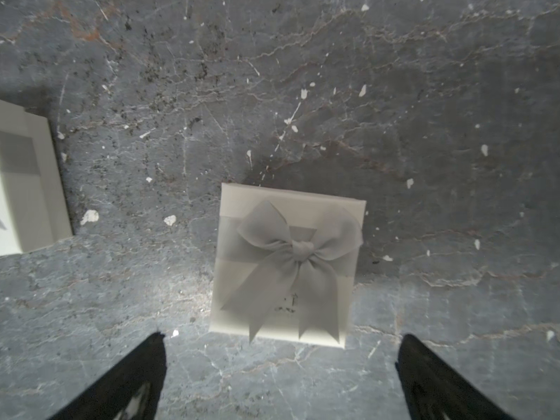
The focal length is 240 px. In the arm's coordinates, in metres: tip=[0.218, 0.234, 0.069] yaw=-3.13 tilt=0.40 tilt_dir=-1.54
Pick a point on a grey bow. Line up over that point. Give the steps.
Grey bow: at (294, 266)
Going straight down, the gripper lands at: (288, 309)
Offset right in the picture ≈ 0.003 m
Offset up in the picture ≈ 0.022 m
Picture right, in the arm's axes = (cos(yaw), sin(yaw)) = (cos(-3.13), sin(-3.13)) = (-1.000, -0.012)
Picture up, in the arm's axes = (-sin(yaw), cos(yaw)) = (0.012, -1.000)
Move = offset right · picture right + offset up · picture up = 0.003 · (-1.000, -0.012) + 0.022 · (0.012, -1.000) = (-0.003, -0.022) m
New position = tip + move = (0.218, 0.234) + (-0.003, -0.022) = (0.215, 0.212) m
Distance to move = √((-0.003)² + (-0.022)²) = 0.022 m
Lined up before moving (within 0.02 m)? 0.022 ≥ 0.02, so no
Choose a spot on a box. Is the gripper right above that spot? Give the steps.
Box: at (8, 161)
Going straight down, the gripper lands at: (288, 309)
Offset right in the picture ≈ -0.143 m
Offset up in the picture ≈ 0.070 m
Picture right, in the arm's axes = (cos(yaw), sin(yaw)) = (cos(-3.13), sin(-3.13)) = (-1.000, -0.012)
Picture up, in the arm's axes = (-sin(yaw), cos(yaw)) = (0.012, -1.000)
Move = offset right · picture right + offset up · picture up = -0.143 · (-1.000, -0.012) + 0.070 · (0.012, -1.000) = (0.144, -0.068) m
New position = tip + move = (0.218, 0.234) + (0.144, -0.068) = (0.362, 0.166) m
Distance to move = √(0.144² + (-0.068)²) = 0.159 m
Lined up (within 0.02 m)? 0.159 ≥ 0.02, so no
